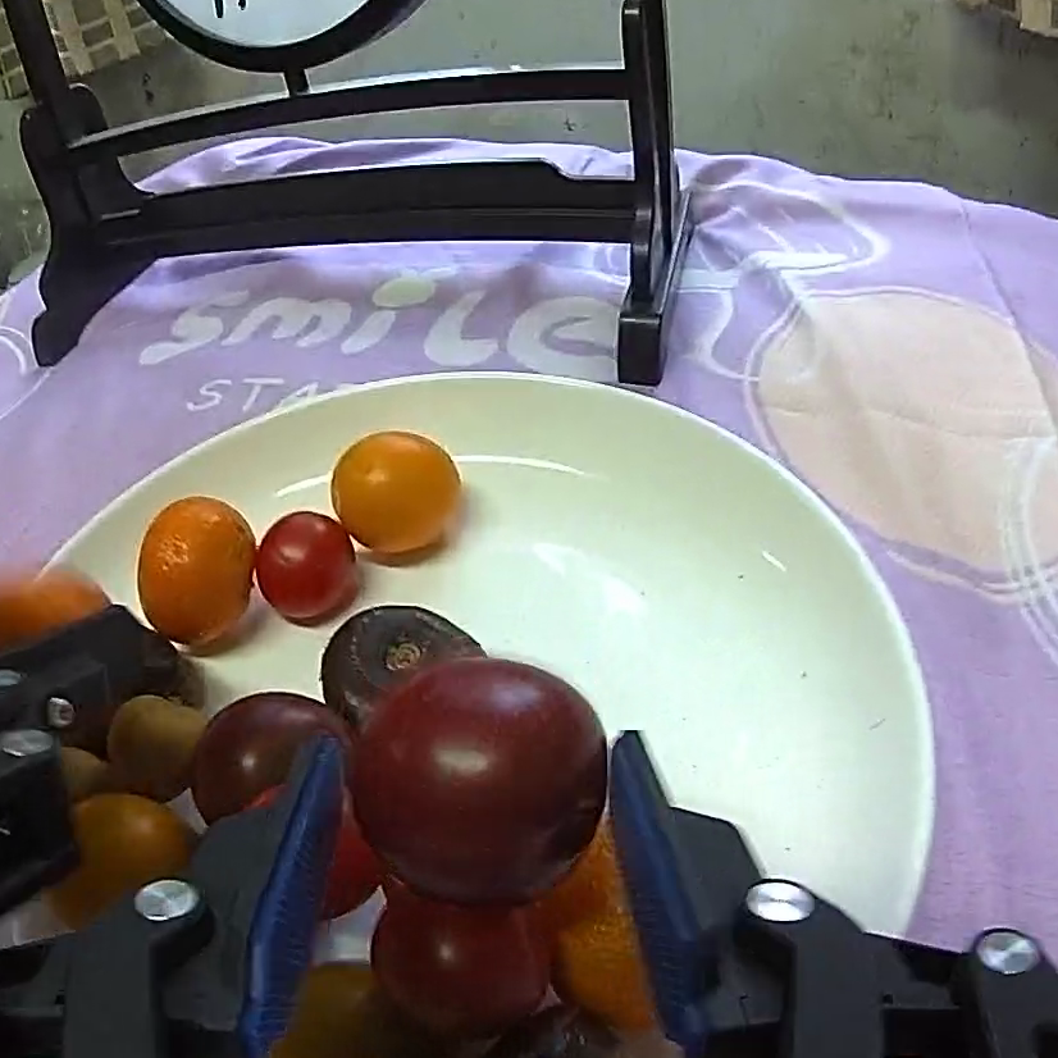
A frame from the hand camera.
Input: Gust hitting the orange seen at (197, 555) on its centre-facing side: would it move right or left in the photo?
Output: Left.
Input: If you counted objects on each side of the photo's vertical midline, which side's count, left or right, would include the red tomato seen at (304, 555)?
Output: Left.
